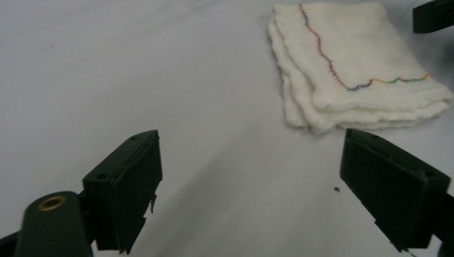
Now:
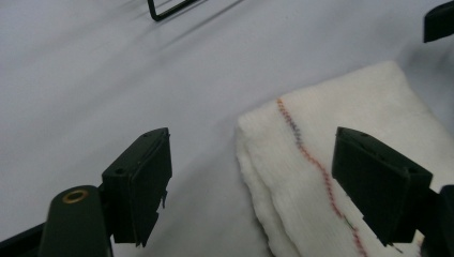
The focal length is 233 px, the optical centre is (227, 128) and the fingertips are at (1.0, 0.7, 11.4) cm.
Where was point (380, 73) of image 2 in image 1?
[369, 7]
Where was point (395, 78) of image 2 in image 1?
[379, 13]
